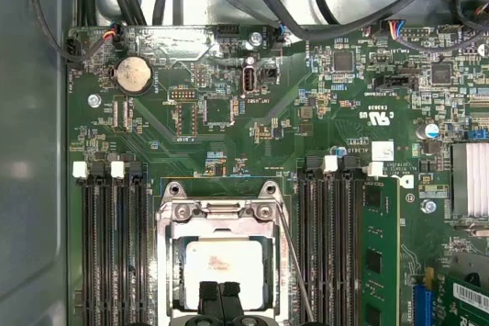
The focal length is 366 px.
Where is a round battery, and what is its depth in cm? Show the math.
Pixel: (130, 73)
Edge pixels: (122, 59), (144, 89)
Span in the image = √((144 - 122)² + (89 - 59)²) = 37 px
Physical span ≈ 2.1 cm
Depth = focal length × physical span / span in the image = 366 × 2.1 / 37 = 20.8 cm
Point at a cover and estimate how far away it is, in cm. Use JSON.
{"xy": [220, 216], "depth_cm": 20.5}
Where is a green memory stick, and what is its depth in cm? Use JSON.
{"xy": [381, 254], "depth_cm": 18.8}
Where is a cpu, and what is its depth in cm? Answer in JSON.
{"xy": [225, 265], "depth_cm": 20.3}
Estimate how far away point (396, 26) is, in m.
0.194
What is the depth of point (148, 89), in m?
0.212
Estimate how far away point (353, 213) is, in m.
0.207
